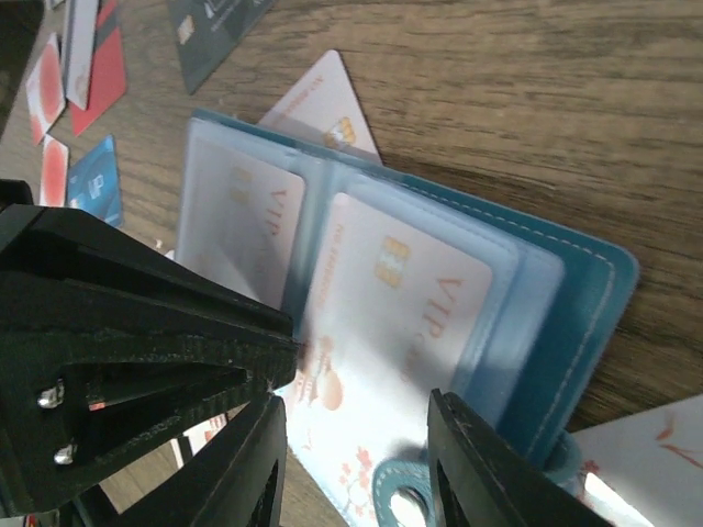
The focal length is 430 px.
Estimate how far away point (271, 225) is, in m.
0.139
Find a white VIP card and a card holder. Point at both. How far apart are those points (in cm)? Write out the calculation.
White VIP card: at (319, 112), depth ≈ 13.9 cm
Card holder: at (562, 282), depth ≈ 8.4 cm
Difference across the image ≈ 7.4 cm
Depth difference = 13.9 − 8.4 = 5.5 cm
Distance = √(difference across the image² + depth difference²) = √(7.4² + 5.5²) = 9.2 cm
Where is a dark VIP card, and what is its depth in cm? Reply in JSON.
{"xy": [209, 26], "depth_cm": 17.7}
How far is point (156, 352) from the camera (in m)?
0.106
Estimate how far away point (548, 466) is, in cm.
9.0
